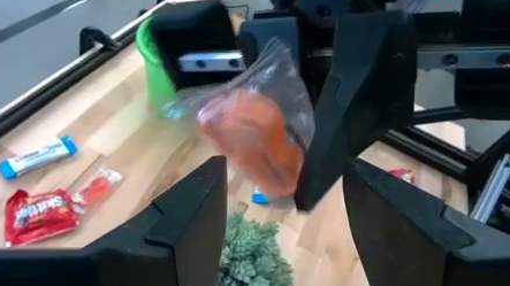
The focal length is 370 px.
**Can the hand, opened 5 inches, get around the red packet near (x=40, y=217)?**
yep

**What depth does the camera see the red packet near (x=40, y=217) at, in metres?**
0.46 metres

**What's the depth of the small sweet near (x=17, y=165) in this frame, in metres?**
0.50 metres

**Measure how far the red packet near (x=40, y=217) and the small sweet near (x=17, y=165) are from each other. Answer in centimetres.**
9 centimetres

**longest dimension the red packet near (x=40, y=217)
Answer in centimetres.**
8 centimetres

